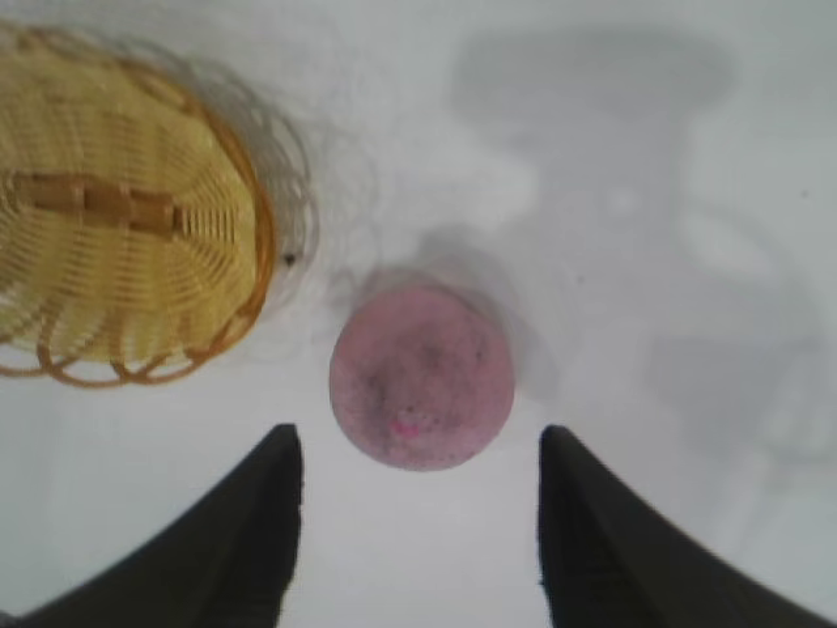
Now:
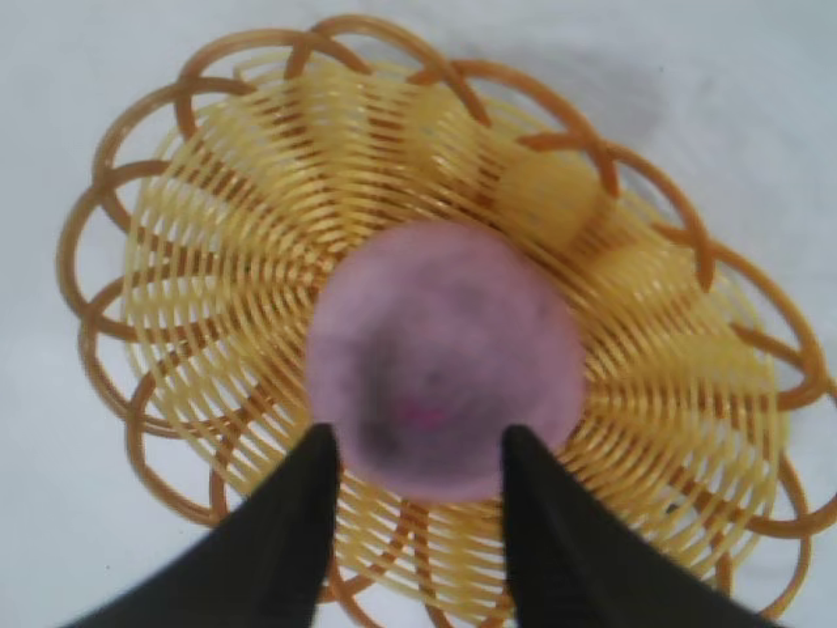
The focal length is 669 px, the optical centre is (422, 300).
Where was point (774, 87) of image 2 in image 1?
out of view
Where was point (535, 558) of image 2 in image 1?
on the gripper
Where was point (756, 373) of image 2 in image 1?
[196, 128]
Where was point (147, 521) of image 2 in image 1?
[14, 397]
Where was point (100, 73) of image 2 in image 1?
out of view
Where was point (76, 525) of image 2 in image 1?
out of view
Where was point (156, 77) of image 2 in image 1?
out of view
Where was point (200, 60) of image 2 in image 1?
out of view
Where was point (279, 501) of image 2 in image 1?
on the gripper
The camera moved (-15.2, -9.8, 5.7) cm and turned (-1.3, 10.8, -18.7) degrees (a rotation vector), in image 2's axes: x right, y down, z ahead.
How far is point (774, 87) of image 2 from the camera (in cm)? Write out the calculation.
In image 1: out of view, so can't triangulate
Depth ≈ 15.7 cm
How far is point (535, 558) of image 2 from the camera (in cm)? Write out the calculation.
In image 1: it moves with the camera, so can't triangulate
Depth ≈ 9.6 cm
